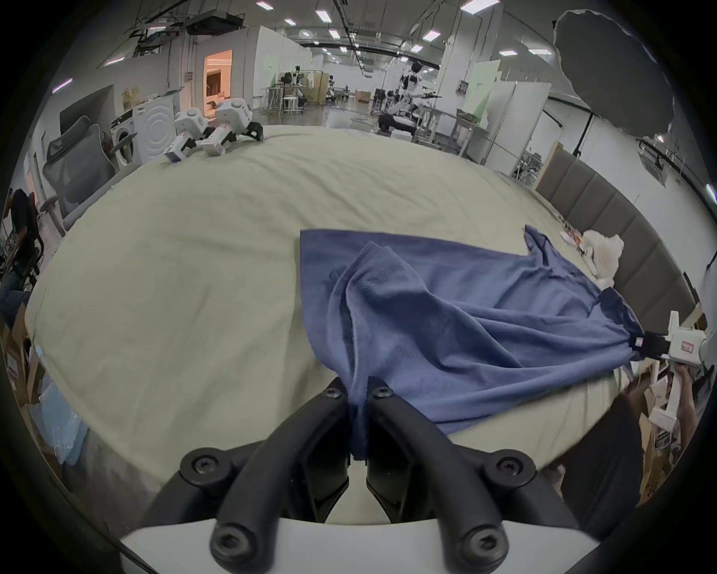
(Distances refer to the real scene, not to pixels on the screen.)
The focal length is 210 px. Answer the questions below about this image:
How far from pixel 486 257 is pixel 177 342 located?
0.41 meters

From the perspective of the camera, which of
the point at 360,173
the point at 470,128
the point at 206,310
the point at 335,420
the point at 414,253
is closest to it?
the point at 335,420

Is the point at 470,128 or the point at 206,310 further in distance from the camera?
the point at 470,128

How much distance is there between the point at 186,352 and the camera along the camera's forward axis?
0.476 ft

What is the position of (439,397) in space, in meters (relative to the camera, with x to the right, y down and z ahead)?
(0.062, 0.084, 0.142)

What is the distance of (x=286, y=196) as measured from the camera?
32.2 centimetres

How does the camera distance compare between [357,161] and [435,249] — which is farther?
[357,161]

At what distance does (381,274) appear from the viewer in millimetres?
187

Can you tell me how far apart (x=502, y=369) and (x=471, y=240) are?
0.24m

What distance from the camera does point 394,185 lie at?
41.2 centimetres

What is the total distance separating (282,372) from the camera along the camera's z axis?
157mm

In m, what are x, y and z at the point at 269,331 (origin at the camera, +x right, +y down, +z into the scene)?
(-0.080, 0.039, 0.177)

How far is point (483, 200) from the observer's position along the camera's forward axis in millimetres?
487

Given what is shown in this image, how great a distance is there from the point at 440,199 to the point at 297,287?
367 mm

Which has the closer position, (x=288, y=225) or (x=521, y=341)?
(x=521, y=341)

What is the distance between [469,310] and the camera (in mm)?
197

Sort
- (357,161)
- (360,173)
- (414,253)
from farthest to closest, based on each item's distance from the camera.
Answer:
(357,161) → (360,173) → (414,253)

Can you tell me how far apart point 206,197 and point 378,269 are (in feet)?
1.14

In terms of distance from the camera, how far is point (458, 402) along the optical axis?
5.42 inches

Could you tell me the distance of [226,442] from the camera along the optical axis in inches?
4.37

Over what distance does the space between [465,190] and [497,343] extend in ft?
1.66

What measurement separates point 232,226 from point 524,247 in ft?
1.83

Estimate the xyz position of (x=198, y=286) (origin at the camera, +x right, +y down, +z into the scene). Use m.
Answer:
(-0.177, -0.001, 0.189)
